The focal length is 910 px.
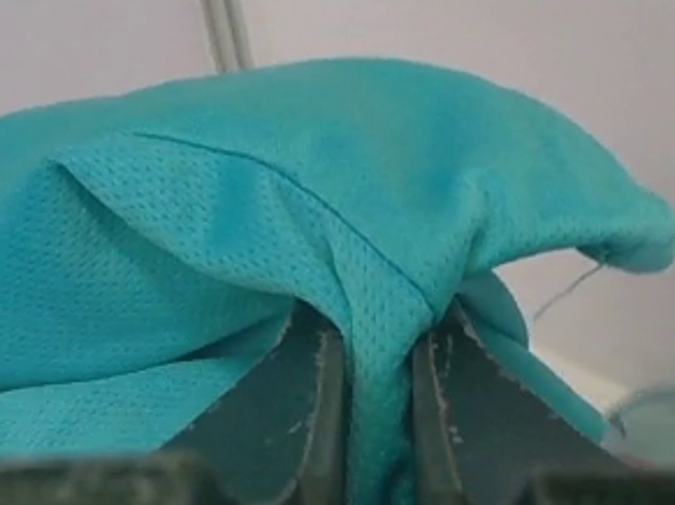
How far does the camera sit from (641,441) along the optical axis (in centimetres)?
75.2

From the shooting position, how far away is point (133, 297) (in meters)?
0.139

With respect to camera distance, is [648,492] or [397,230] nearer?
[648,492]

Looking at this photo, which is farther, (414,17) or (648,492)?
(414,17)

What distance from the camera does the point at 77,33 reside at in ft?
2.719

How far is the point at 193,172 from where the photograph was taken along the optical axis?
13.6 centimetres

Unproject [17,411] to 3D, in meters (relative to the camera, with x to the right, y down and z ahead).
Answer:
(-0.049, 0.024, 0.143)

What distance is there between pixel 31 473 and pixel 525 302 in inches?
34.47

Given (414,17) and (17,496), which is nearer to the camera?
(17,496)

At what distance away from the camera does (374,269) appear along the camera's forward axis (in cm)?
12.7

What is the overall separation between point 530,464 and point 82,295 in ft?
0.279

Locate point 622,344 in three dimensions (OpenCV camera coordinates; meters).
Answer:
(0.261, 0.083, 0.828)

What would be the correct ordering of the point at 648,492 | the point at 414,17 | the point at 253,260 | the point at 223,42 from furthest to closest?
the point at 223,42 → the point at 414,17 → the point at 253,260 → the point at 648,492

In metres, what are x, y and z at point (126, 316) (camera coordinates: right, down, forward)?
(-0.032, 0.009, 0.140)

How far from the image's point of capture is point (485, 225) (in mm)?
137

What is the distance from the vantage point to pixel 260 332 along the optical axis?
14.4cm

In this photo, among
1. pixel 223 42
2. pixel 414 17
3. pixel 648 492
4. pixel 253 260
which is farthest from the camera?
pixel 223 42

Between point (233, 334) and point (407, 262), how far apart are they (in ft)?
0.108

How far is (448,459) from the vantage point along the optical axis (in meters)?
0.077

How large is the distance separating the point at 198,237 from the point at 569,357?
80.1 cm

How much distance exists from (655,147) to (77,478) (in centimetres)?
70.2

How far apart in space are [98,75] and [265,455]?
838 mm

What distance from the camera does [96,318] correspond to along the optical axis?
0.461 ft
